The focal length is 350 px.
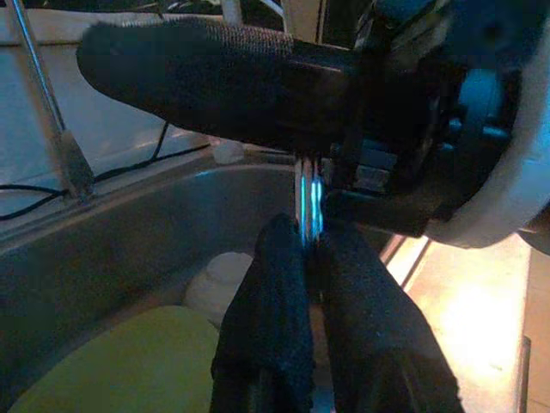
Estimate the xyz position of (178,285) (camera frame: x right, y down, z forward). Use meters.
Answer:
(-0.156, 0.113, 0.536)

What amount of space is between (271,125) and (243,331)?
0.058 m

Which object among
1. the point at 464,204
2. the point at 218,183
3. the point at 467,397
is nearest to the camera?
the point at 464,204

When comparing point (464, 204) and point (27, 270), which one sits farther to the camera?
point (27, 270)

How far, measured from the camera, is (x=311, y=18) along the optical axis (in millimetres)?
114

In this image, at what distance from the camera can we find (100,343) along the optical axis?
0.437m

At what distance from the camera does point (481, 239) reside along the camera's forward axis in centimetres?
8.9

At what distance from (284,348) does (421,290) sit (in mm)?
228

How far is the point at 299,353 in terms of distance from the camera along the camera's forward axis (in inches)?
2.33

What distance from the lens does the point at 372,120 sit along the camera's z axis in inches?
3.50

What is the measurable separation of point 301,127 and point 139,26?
54mm

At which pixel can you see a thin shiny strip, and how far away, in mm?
[308, 201], 97 mm

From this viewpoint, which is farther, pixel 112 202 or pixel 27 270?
pixel 112 202

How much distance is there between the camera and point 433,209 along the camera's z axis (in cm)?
9.6

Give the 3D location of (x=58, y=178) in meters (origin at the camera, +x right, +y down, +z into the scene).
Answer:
(-0.309, -0.047, 0.481)

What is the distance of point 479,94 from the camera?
78mm

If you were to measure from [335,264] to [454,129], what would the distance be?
0.044 m

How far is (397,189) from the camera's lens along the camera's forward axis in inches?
3.68
